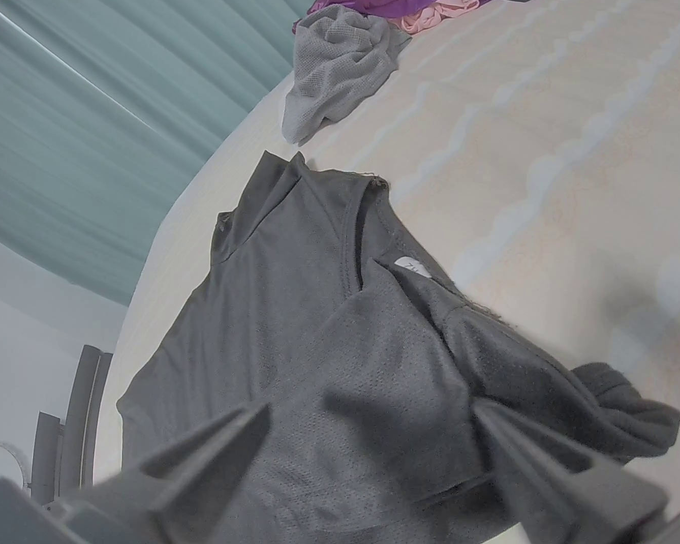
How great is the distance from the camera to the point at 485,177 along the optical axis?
0.14m

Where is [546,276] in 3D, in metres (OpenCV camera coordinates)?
(0.089, 0.002, 0.094)

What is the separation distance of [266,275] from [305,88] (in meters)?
0.25

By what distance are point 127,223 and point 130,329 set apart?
1.47 metres

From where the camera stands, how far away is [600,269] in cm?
7.8

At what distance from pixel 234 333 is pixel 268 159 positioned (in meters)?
0.20

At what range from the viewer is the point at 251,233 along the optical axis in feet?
0.97

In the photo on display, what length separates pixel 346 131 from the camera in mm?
274

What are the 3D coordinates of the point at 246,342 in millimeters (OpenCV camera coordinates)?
(-78, 59, 211)

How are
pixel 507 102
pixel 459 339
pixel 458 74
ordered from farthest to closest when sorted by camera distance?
pixel 458 74
pixel 507 102
pixel 459 339

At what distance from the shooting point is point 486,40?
19.7cm

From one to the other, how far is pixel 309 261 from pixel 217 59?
5.003ft

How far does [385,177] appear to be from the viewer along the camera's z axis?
193 mm

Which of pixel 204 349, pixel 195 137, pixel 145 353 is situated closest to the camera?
pixel 204 349

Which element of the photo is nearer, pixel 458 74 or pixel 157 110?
pixel 458 74

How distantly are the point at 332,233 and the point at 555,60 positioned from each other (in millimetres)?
229

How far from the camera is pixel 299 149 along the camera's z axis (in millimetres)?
337

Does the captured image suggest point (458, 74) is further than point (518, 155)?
Yes

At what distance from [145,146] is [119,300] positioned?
5.204 ft

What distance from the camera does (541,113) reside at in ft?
0.41

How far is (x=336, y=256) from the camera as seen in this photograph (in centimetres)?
18.4

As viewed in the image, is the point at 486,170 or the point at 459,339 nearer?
the point at 459,339

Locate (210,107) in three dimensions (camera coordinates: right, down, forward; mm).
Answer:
(-734, -904, 1240)
